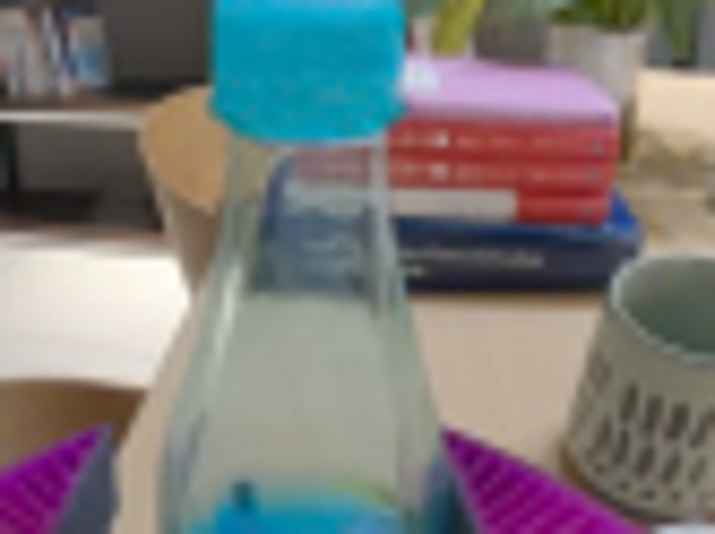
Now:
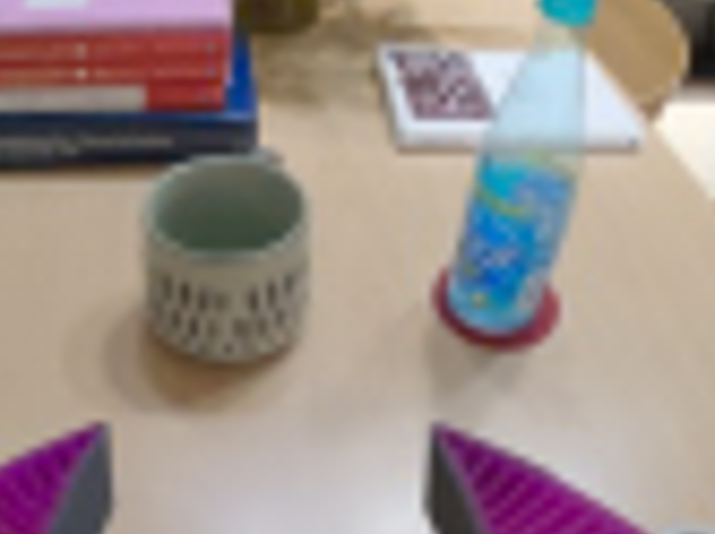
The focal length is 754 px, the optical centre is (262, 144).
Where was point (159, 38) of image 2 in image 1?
[538, 132]
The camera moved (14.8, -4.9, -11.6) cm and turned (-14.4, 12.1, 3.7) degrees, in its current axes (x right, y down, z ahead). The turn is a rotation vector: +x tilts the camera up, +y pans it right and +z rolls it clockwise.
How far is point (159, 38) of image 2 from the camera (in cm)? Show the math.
Match in image 1: (538, 132)
Lens distortion: too large to triangulate
Estimated depth ≈ 56.4 cm
